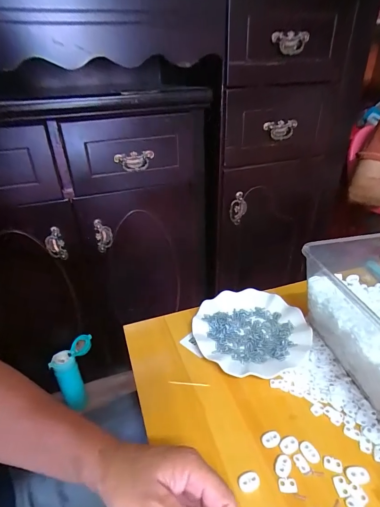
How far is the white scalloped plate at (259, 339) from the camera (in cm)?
50.4
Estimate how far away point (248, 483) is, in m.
0.327
